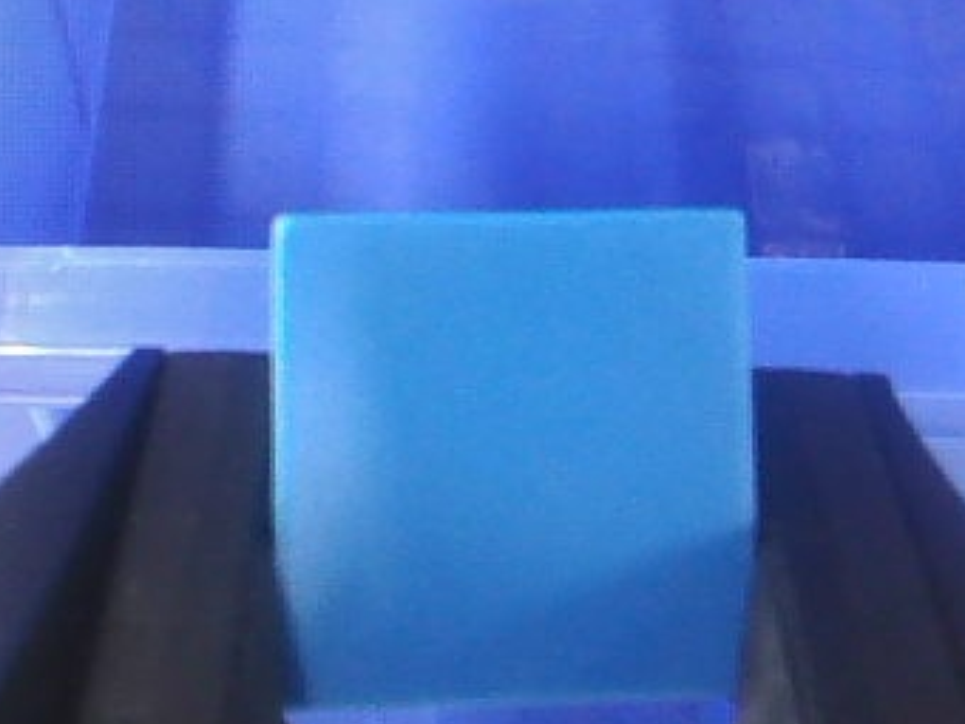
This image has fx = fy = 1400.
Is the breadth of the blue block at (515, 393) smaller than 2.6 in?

yes

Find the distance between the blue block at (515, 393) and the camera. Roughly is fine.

10 cm

